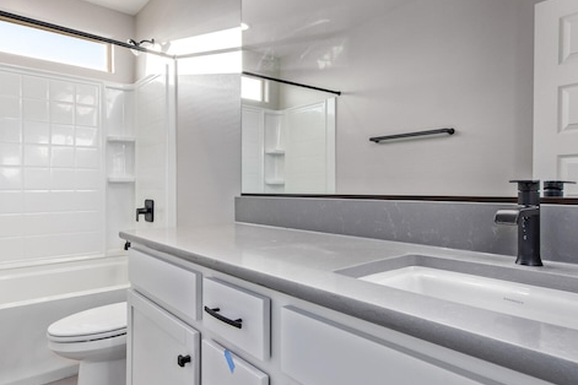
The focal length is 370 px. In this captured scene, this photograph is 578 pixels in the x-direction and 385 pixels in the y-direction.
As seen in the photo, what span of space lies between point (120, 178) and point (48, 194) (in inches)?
20.9

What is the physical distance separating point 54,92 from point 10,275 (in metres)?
1.38

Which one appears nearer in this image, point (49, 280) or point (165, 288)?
point (165, 288)

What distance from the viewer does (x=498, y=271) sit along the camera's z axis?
85cm

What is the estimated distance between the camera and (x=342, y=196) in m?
1.43

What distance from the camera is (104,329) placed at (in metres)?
1.73

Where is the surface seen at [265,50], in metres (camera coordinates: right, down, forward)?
(-0.12, -0.71, 1.85)

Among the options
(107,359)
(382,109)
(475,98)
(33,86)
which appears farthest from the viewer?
(33,86)

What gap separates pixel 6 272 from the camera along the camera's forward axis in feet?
8.47

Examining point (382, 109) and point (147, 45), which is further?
point (147, 45)

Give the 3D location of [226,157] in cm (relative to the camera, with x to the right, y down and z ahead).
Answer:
(-35, -19, 206)

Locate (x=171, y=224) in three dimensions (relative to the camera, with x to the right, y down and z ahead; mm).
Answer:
(-800, 220, 2490)

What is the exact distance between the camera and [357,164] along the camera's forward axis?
138 cm

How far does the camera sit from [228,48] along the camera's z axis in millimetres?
2043

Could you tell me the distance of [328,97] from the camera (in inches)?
60.0

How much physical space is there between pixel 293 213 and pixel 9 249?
2290 mm

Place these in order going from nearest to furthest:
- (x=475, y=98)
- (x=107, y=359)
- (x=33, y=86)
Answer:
(x=475, y=98), (x=107, y=359), (x=33, y=86)

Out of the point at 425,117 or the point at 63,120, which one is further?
the point at 63,120

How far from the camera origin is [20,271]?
104 inches

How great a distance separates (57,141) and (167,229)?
5.81 ft

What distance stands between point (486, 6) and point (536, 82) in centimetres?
27

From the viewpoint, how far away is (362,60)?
54.3 inches

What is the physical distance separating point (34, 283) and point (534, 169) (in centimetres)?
307
